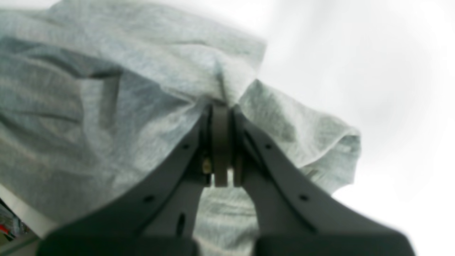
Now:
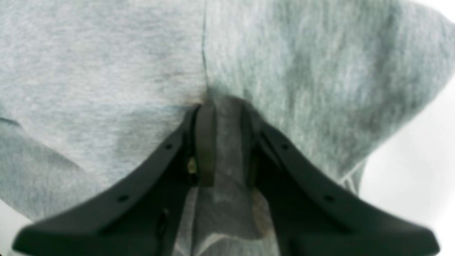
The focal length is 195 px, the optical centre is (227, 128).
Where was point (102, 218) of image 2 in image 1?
on the gripper
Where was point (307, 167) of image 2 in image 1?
on the gripper
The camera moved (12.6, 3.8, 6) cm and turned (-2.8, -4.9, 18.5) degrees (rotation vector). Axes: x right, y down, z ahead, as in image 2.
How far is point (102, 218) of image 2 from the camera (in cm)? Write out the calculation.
In image 1: it moves with the camera, so can't triangulate
Estimated depth ≈ 4.8 cm
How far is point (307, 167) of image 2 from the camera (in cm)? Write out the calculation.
In image 1: it moves with the camera, so can't triangulate
Estimated depth ≈ 6.8 cm
